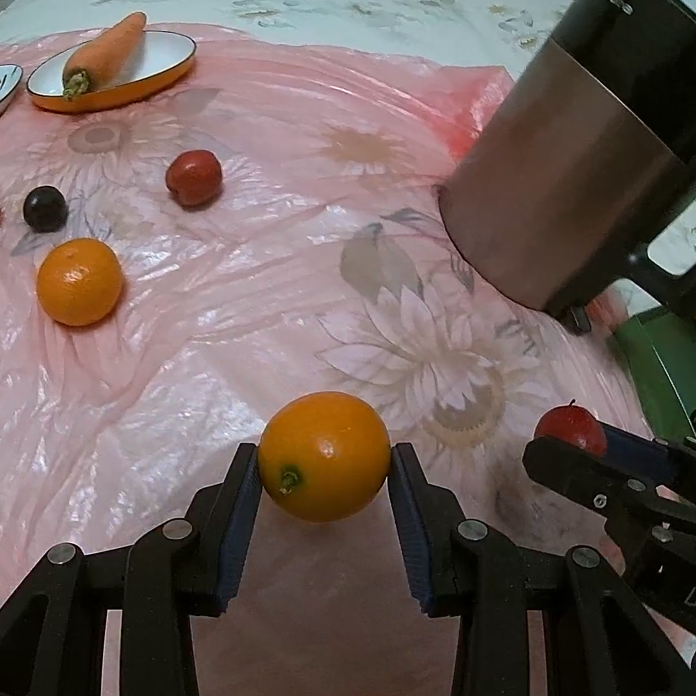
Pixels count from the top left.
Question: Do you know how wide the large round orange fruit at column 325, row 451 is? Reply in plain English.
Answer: Approximately 3.8 centimeters.

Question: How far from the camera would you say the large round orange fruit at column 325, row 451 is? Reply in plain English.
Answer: Somewhere near 10.0 centimeters.

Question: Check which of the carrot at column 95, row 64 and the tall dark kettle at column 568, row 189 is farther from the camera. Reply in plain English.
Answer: The carrot is further away.

